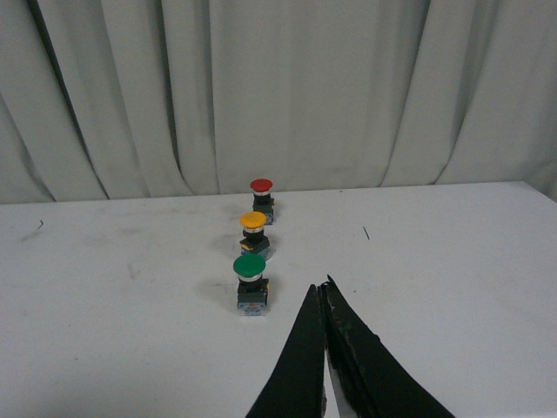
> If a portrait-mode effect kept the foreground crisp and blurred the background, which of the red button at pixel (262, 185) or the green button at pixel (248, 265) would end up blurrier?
the red button
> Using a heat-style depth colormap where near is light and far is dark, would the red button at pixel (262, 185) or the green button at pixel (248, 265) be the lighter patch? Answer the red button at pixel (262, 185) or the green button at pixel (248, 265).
the green button
